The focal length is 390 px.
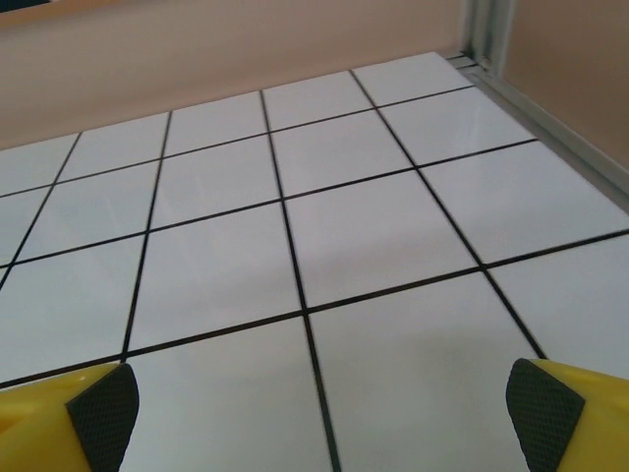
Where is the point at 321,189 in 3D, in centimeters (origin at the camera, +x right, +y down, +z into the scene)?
(0.6, -3.7, 28.4)

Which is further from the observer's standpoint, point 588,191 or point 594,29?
point 594,29

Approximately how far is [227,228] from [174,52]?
0.263 metres

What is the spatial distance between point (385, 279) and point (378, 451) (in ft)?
0.292

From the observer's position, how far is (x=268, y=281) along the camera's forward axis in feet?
0.749

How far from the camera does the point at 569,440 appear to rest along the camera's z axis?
72mm

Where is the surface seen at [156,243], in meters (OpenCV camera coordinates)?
(-0.109, 0.002, 0.268)

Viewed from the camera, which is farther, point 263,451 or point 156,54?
point 156,54

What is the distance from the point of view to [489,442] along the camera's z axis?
152 mm

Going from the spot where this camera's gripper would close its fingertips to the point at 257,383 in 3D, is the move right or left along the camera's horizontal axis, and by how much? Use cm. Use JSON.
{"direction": "left", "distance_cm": 2.9}

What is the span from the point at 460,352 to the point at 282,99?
30.7 cm

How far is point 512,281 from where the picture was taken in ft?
0.666

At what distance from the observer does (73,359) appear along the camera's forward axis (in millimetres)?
210

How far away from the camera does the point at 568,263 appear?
0.206 meters

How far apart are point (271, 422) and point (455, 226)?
153 mm

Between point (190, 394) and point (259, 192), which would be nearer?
point (190, 394)

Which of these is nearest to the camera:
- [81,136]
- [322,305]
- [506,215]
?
[322,305]

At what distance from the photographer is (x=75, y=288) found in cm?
24.9

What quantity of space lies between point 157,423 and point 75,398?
0.399 feet

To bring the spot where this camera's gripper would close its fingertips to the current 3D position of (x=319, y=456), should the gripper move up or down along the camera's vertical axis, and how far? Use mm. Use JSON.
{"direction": "down", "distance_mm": 54}

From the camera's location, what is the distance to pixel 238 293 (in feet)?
0.741

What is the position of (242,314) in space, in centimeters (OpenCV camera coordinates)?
(-4.0, 4.1, 21.5)

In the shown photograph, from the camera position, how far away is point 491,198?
24.9cm

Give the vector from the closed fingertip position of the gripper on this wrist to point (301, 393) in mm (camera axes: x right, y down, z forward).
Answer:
(-8, 36, 85)

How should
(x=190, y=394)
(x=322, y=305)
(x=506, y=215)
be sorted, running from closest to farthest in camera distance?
(x=190, y=394)
(x=322, y=305)
(x=506, y=215)

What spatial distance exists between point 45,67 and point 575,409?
20.36 inches

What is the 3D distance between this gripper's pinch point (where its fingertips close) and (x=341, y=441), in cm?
8.5
